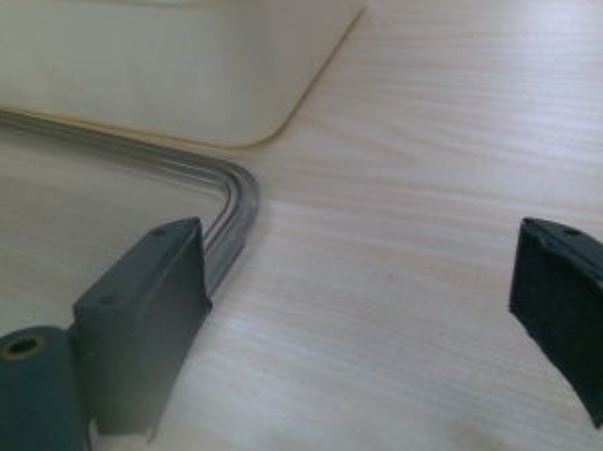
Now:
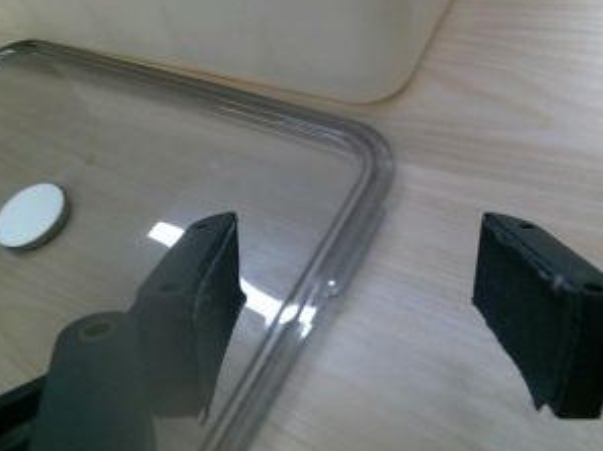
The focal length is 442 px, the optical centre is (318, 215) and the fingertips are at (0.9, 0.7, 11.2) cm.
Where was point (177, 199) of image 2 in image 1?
[35, 243]
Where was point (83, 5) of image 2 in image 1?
out of view
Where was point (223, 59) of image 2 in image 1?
[100, 106]
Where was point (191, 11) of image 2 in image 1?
[63, 57]
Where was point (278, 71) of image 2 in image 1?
[152, 116]
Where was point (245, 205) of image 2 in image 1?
[106, 245]
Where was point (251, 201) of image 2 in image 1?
[113, 241]
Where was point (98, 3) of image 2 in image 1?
out of view
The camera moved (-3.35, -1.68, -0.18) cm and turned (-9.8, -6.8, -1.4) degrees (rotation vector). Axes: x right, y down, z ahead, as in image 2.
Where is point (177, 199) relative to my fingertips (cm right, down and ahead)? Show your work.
Same point in image 1: (35, 243)
Lens distortion: small
Corrected for the turn = (35, 243) rotated by (9.8, 6.8, 1.4) degrees = (103, 162)
Disparity in x = 103 - 177 = -74 px
Pixels from centre = 103 - 318 = -215 px
Depth = (focal length * move right - pixels from centre * move ahead) / disparity = (442 * (-3.35) - (-215) * (-0.18)) / (-74) = (-1480.7 - 38.7) / (-74) = -1519.4 / (-74) = 20.5 cm
Right of the camera = (x - centre x) * depth / focal length = (177 - 318) * 20.5 / 442 = -6.5 cm
Down from the camera = (y - centre y) * depth / focal length = (199 - 215) * 20.5 / 442 = -0.7 cm
Offset = (right, down, depth) - fingertips = (-6.5, -0.7, 20.5) - (0.9, 0.7, 11.2) = (-7.4, -1.4, 9.3) cm
Between the fingers? no
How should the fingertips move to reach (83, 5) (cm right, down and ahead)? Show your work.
Same point in image 1: out of view, so can't triangulate
Depth by eye ~ 23.2 cm
Right of the camera ~ -12.5 cm
Down from the camera ~ -11.2 cm
Offset = (right, down, depth) - fingertips = (-12.5, -11.2, 23.2) - (0.9, 0.7, 11.2) = (-13.4, -11.9, 12.0) cm
Between the fingers? no
